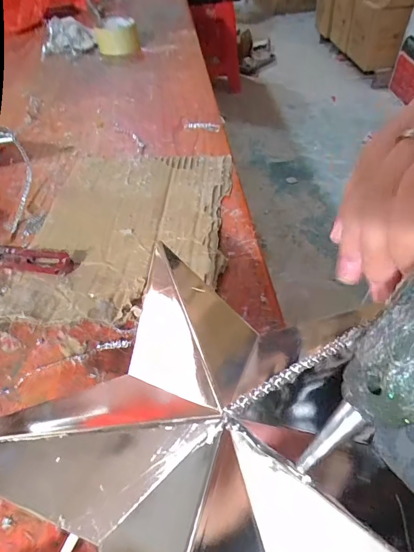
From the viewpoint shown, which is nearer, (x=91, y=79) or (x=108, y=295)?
(x=108, y=295)

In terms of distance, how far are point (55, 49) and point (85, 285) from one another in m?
0.639

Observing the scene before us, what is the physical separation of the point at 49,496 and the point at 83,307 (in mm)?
162

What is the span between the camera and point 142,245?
34.9 cm

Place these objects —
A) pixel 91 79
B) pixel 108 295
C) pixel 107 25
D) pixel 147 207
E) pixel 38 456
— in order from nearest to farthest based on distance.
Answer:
pixel 38 456, pixel 108 295, pixel 147 207, pixel 91 79, pixel 107 25

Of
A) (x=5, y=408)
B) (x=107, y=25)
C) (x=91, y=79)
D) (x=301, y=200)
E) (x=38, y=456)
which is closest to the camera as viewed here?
(x=38, y=456)

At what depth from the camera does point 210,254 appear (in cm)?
33.3

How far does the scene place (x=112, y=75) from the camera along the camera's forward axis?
0.654m

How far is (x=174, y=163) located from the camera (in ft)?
1.447

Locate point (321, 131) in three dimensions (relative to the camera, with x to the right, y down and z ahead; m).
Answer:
(0.552, -0.695, 1.800)

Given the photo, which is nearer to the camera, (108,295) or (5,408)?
(5,408)

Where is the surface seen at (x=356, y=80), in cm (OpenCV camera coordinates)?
(76.5, -100.3, 192.2)

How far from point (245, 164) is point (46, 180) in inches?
50.46

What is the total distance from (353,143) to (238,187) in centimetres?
153.9

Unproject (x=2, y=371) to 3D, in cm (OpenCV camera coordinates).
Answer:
(-15.0, 7.0, 27.4)

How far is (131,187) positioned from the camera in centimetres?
40.8

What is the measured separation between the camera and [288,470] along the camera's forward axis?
0.129 m

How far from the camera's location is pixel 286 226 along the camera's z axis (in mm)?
1390

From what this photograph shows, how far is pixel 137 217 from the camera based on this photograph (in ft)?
1.214

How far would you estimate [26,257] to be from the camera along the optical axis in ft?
1.125

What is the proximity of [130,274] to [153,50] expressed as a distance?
1.970ft

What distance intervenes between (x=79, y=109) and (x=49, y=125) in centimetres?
5.5

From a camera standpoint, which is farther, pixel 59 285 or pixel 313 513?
pixel 59 285
